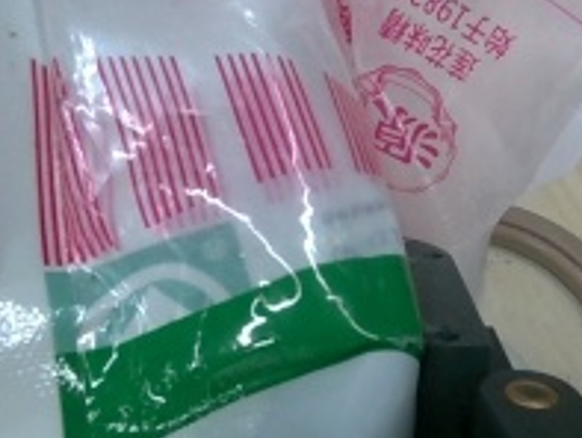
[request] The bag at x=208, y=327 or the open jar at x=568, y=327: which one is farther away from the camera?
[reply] the open jar
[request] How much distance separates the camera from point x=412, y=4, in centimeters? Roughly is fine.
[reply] 13 centimeters
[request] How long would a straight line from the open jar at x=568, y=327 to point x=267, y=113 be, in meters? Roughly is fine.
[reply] 0.10 meters
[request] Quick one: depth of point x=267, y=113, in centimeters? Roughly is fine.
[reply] 9 centimeters
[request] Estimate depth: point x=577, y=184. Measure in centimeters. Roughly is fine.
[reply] 27 centimeters
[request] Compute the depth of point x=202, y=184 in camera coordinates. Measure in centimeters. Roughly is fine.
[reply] 9 centimeters
